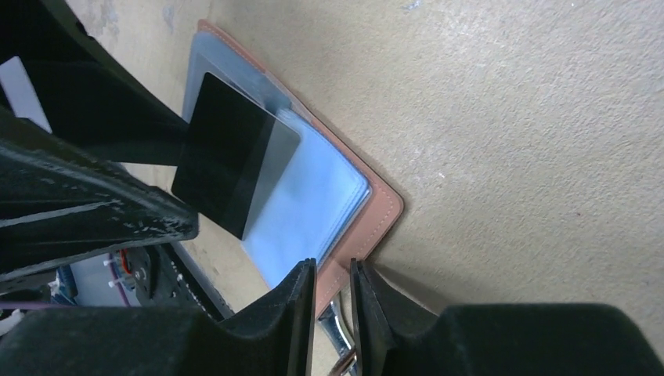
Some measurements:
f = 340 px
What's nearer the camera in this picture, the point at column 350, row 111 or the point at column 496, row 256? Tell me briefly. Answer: That would be the point at column 496, row 256.
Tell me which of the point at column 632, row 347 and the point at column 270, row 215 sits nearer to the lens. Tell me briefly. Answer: The point at column 632, row 347, it seems.
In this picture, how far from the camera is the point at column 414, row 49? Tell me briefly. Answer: About 12.1cm.
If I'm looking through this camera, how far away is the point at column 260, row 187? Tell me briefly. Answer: Its depth is about 18.2cm.
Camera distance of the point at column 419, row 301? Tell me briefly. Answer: About 14.4cm.
